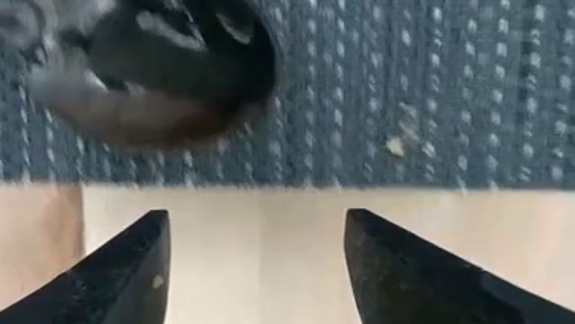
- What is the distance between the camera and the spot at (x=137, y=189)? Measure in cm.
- About 12.8 cm
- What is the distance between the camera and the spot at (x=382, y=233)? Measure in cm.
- About 9.6 cm
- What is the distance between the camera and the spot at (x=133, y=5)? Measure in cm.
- About 11.4 cm
